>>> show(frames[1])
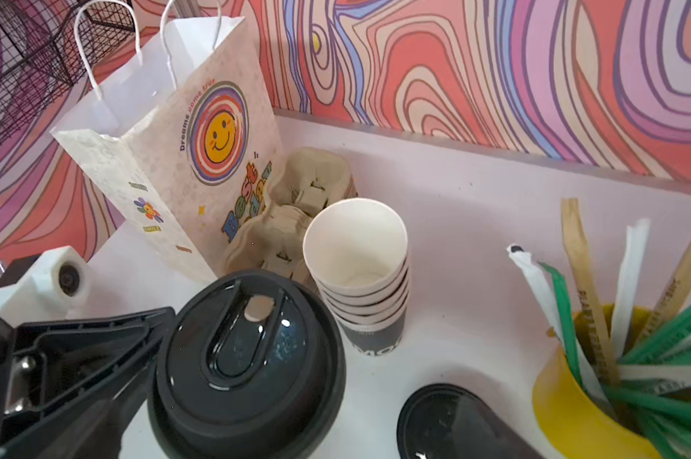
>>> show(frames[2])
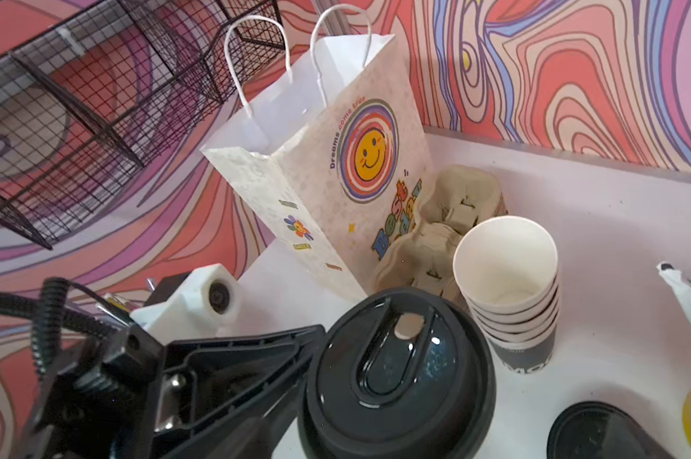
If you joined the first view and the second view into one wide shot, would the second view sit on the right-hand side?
no
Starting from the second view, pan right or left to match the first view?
right
